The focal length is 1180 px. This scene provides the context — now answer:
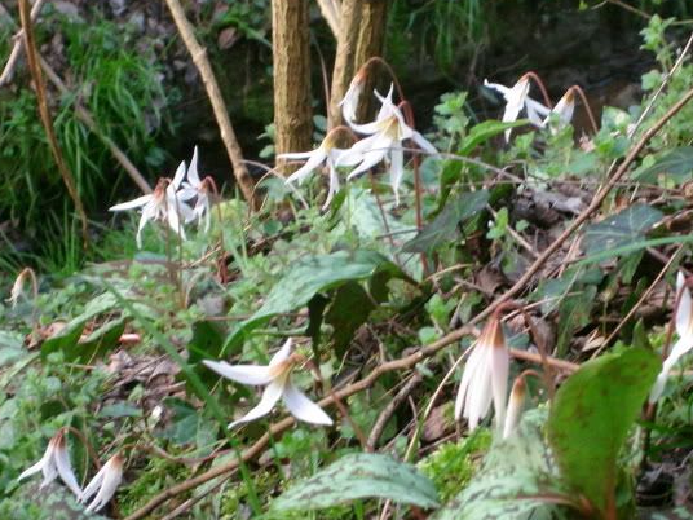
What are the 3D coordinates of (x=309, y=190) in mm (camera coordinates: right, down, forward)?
(-106, -199, 3405)

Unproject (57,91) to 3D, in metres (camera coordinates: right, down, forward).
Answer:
(-1.44, -0.84, 5.97)

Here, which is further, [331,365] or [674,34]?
[674,34]

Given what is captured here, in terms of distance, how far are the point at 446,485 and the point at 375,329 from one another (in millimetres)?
580

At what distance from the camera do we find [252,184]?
3832 mm

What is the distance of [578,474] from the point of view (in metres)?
1.51

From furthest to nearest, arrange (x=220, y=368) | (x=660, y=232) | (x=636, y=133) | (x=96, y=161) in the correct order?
(x=96, y=161), (x=636, y=133), (x=660, y=232), (x=220, y=368)

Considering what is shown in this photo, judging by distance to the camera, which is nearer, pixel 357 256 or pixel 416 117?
pixel 357 256

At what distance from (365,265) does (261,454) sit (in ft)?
1.45

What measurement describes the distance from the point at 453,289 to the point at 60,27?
429 cm

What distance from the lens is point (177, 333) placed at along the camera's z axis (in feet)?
8.88

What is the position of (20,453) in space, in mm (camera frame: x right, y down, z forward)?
(-659, 391, 2402)

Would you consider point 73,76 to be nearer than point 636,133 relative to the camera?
No

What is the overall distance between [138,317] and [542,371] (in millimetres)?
674

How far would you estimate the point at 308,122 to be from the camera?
3692mm

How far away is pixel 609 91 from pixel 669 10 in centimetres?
54

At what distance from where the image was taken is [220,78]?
6.28m

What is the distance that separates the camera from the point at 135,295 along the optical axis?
116 inches

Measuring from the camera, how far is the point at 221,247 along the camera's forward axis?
305 cm

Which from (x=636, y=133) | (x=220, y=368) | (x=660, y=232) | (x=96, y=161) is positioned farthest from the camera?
(x=96, y=161)

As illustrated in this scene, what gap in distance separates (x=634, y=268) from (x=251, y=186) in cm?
186

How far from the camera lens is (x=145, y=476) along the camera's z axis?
96.7 inches

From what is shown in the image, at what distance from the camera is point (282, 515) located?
1.93 m
